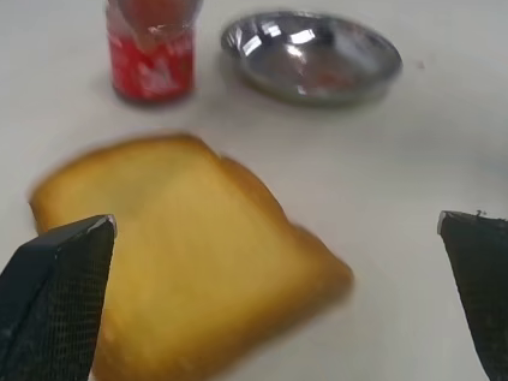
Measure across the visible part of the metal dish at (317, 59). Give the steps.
True size ≈ 13.7 cm
Endpoints: (223, 51), (401, 67)
Size in pixels = sqrt((401 - 223)^2 + (67 - 51)^2) = 179 px
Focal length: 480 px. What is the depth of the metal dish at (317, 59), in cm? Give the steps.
Depth = focal length * true size / size in pixels = 480 * 13.7 / 179 = 36.7 cm
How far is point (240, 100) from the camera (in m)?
0.355
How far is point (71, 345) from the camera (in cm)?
7.6
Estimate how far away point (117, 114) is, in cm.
32.1
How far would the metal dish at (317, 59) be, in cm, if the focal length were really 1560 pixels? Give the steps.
Depth = focal length * true size / size in pixels = 1560 * 13.7 / 179 = 119.4 cm
